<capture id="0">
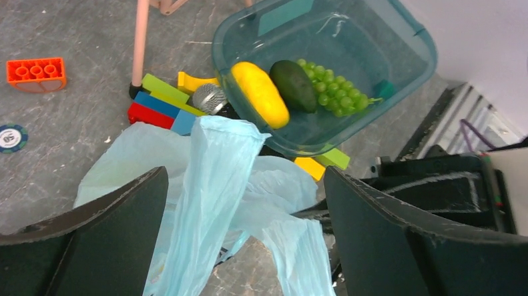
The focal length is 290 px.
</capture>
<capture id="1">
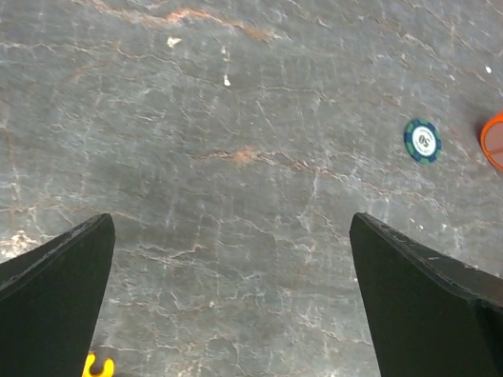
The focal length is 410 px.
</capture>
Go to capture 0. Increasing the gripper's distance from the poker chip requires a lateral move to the right.
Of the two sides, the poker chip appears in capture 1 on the right.
